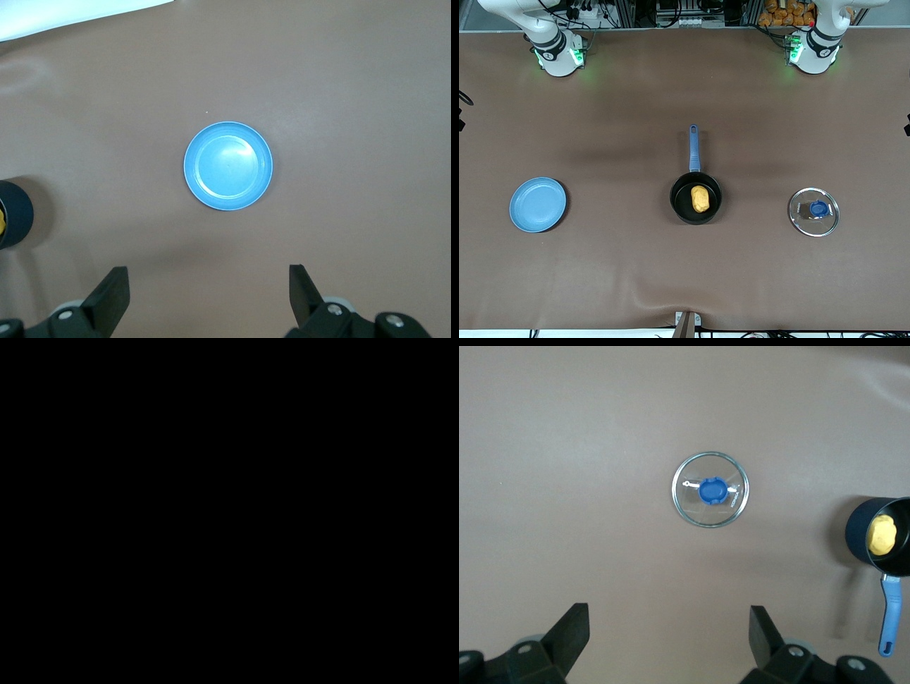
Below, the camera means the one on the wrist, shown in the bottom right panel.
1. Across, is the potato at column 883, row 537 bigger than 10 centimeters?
nope
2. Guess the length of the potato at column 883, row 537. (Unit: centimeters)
9 centimeters
